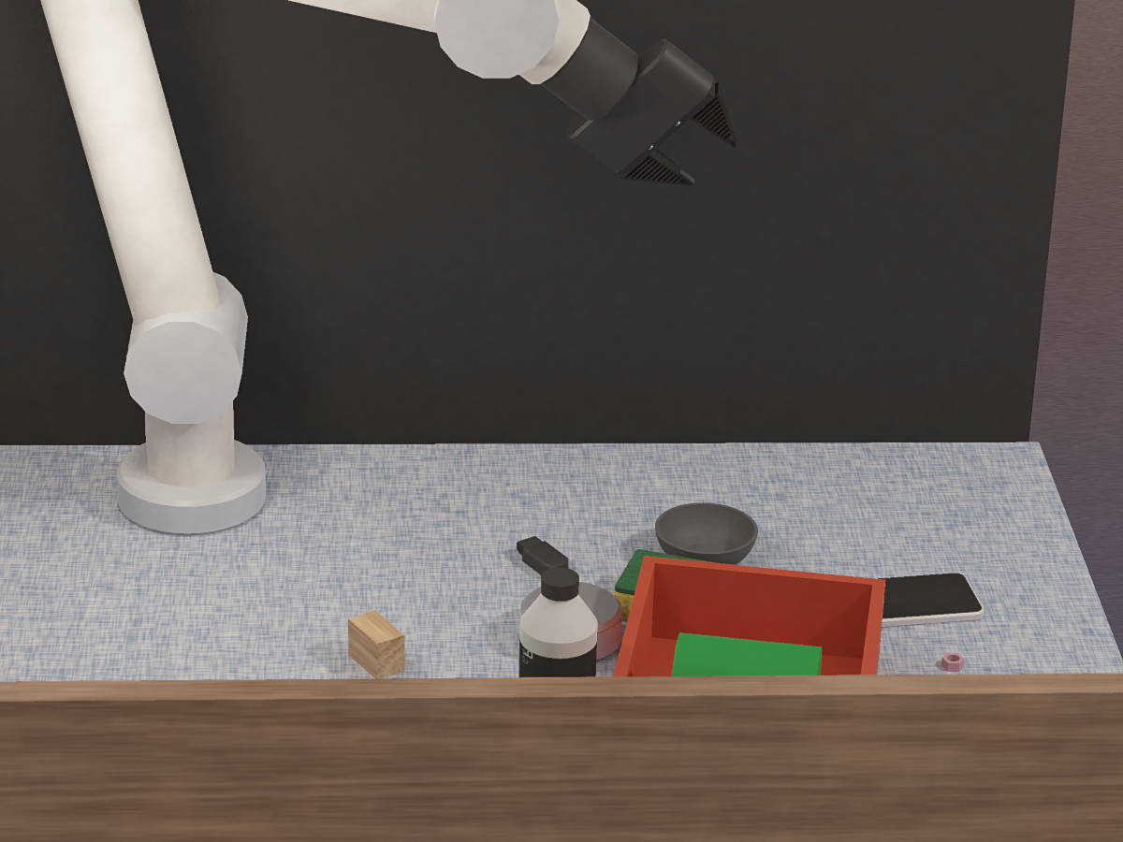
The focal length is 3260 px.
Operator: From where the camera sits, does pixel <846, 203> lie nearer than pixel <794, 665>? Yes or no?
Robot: no
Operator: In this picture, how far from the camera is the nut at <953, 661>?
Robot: 2.69 m
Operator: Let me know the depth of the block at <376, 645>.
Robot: 2.65 m
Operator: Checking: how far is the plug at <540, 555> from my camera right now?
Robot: 2.82 m
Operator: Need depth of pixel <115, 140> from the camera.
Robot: 2.71 m
